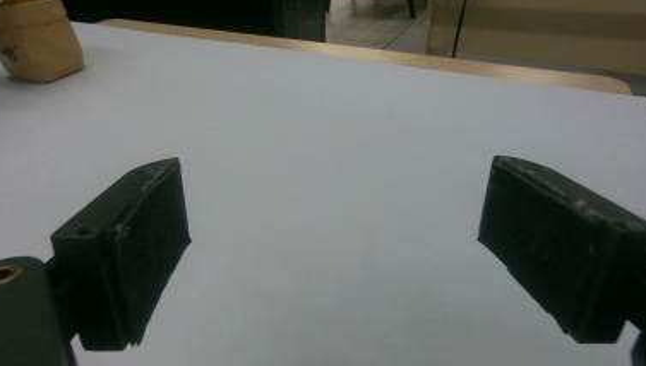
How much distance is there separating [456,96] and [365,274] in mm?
223

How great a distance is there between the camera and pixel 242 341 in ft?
0.51

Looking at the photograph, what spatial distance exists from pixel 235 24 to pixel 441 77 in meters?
1.29

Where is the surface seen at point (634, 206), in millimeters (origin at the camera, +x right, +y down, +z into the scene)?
(177, 13, 217)

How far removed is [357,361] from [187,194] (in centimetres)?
14.8

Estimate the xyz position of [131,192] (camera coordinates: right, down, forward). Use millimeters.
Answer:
(-41, 2, 78)

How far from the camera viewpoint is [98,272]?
0.212ft

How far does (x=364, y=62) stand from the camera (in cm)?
41.5

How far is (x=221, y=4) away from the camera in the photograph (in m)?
1.40

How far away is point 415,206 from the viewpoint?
8.74 inches

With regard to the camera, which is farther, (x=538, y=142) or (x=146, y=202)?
(x=538, y=142)

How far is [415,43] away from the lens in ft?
8.59

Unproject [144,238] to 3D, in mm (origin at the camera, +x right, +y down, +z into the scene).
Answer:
(-38, 12, 77)

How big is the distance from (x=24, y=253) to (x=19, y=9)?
282 mm

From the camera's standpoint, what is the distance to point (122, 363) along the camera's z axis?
0.15 meters

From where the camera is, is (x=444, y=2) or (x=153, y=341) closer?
(x=153, y=341)

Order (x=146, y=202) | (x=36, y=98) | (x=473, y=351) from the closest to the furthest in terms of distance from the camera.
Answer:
(x=146, y=202) → (x=473, y=351) → (x=36, y=98)

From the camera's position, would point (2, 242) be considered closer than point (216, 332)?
No

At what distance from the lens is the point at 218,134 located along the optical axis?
11.63 inches

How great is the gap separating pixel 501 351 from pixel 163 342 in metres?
0.14

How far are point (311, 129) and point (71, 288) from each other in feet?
0.81

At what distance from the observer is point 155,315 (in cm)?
16.6

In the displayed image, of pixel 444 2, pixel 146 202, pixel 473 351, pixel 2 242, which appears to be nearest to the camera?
pixel 146 202
